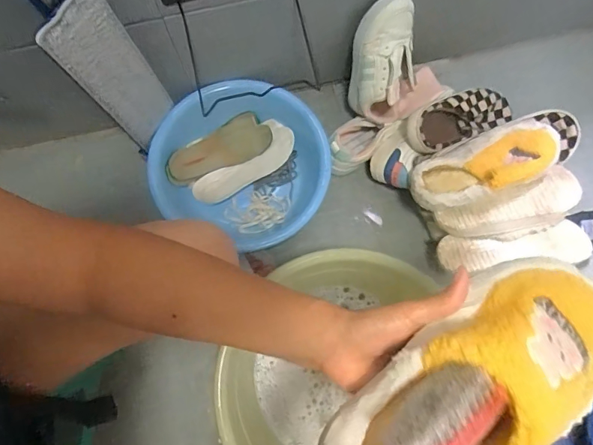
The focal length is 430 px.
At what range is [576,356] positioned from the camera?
0.985 feet

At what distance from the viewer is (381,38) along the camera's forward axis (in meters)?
0.721

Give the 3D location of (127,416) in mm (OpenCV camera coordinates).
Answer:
(-297, 336, 746)

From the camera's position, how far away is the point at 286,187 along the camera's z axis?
0.872 metres

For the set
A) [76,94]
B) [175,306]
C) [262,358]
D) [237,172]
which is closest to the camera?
[175,306]

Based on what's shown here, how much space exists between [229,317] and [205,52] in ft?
1.854

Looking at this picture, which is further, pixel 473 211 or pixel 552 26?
pixel 552 26

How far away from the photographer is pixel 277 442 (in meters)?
0.753

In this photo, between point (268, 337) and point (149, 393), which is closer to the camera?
point (268, 337)

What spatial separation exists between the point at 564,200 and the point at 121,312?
28.23 inches

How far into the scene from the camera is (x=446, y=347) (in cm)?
28.1

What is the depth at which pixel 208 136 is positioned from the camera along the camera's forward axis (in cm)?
85.5

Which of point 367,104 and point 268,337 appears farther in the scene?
point 367,104

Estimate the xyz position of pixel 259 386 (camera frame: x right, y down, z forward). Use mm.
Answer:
(-69, 290, 769)

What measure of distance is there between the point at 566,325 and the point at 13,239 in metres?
0.375

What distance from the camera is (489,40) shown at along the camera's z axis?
87.1 cm

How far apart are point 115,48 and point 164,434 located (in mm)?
642

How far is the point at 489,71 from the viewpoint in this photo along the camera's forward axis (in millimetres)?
882

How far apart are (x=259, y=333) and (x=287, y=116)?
641 millimetres

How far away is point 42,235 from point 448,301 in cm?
29.2

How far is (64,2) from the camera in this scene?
50.7cm

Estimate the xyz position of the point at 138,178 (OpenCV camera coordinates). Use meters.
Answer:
(-0.341, -0.096, 0.900)

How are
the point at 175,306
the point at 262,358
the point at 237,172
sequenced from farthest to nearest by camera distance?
the point at 237,172, the point at 262,358, the point at 175,306
